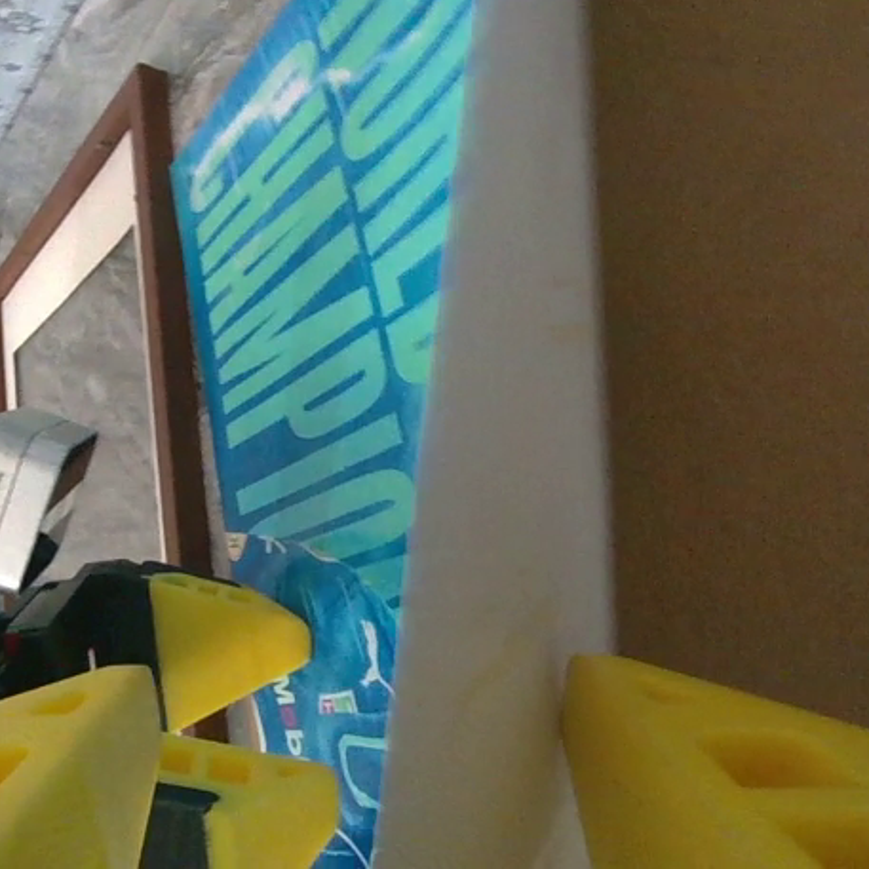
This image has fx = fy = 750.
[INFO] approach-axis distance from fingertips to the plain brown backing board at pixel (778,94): 9.0 cm
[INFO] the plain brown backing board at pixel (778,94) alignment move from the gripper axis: right by 8.4 cm, then up by 6.7 cm
